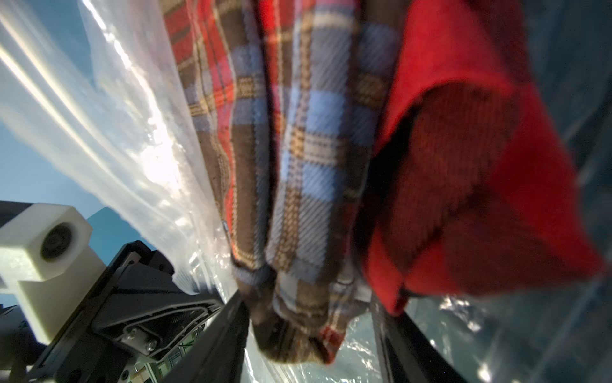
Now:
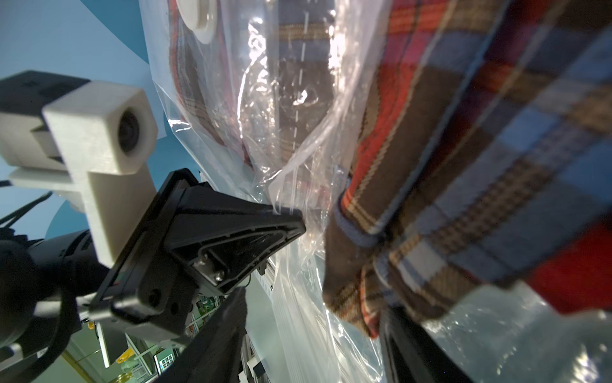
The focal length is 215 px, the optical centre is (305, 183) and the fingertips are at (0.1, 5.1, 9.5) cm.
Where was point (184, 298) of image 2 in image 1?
[113, 370]
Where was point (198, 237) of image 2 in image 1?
[122, 318]
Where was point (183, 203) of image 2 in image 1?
[118, 283]
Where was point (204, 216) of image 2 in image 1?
[133, 296]
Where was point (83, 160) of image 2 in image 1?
[13, 274]
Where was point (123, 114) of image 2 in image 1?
[48, 233]
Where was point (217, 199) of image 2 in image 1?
[149, 278]
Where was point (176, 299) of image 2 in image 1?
[103, 373]
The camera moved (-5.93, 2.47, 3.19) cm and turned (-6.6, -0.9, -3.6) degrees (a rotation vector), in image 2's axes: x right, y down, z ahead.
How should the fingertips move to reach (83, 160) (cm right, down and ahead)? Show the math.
In image 1: (13, 274)
Lens distortion: small, but non-square pixels can throw off triangulation
Estimated depth ≈ 8.7 cm
Right of the camera ≈ -9.1 cm
Down from the camera ≈ -0.8 cm
Offset = (right, down, depth) - fingertips = (-9.1, -0.8, 8.7) - (0.1, 5.1, 9.5) = (-9.2, -5.9, -0.8) cm
Between the fingers? no
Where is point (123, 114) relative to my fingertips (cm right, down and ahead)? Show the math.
In image 1: (48, 233)
Lens distortion: small, but non-square pixels can throw off triangulation
Estimated depth ≈ 9.0 cm
Right of the camera ≈ -7.6 cm
Down from the camera ≈ -2.7 cm
Offset = (right, down, depth) - fingertips = (-7.6, -2.7, 9.0) - (0.1, 5.1, 9.5) = (-7.7, -7.8, -0.5) cm
Between the fingers? no
